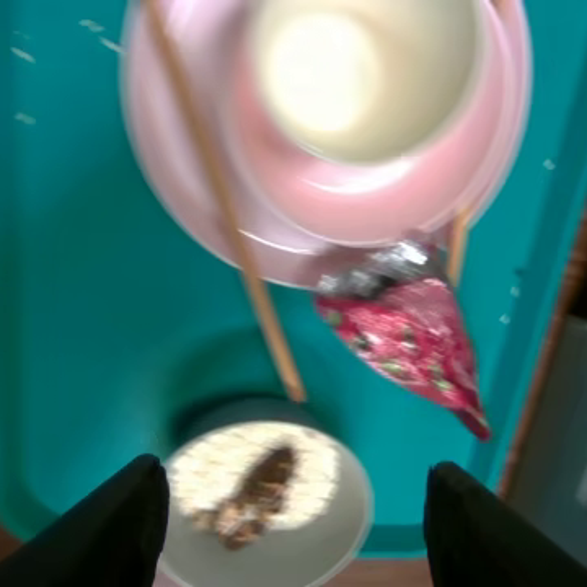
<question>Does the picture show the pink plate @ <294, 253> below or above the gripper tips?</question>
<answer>above</answer>
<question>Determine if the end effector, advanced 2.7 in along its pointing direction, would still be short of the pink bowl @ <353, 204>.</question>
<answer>yes</answer>
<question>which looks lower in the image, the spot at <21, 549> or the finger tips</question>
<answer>the spot at <21, 549></answer>
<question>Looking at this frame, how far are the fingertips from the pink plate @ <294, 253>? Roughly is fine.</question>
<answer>about 7 in</answer>
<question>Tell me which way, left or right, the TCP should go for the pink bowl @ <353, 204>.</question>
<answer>right</answer>
